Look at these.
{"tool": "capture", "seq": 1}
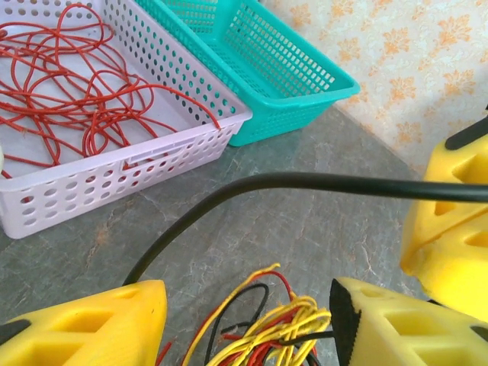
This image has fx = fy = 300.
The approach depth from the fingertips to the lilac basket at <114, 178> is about 6.3 in.
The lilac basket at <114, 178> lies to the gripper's left.
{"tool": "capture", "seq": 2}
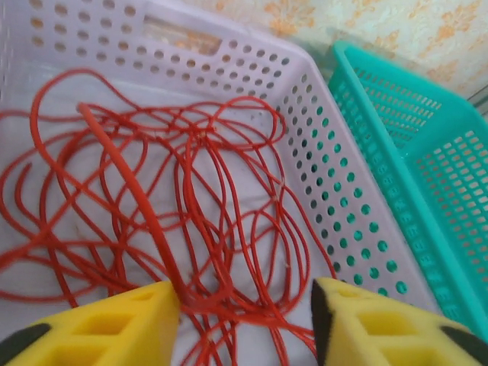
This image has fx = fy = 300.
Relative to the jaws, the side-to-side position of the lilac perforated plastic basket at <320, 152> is 2.7 in to the right.
